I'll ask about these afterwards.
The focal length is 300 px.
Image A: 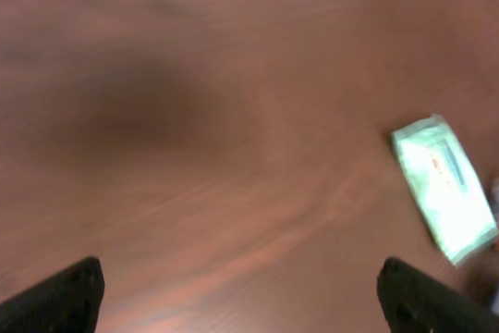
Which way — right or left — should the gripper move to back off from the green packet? left
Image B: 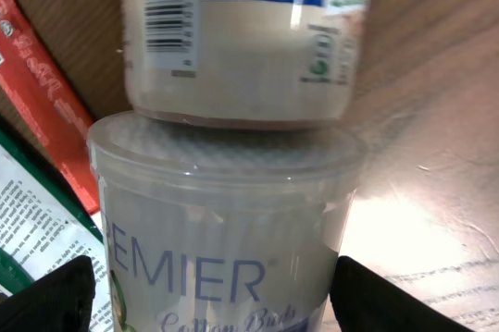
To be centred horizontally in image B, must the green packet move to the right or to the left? right
